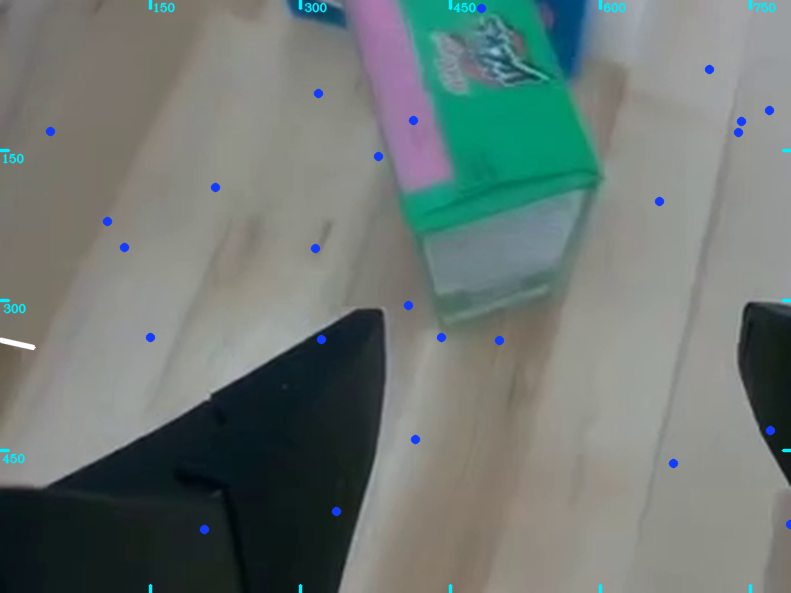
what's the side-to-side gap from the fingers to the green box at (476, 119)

left: 14 mm

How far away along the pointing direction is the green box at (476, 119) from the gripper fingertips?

approximately 63 mm

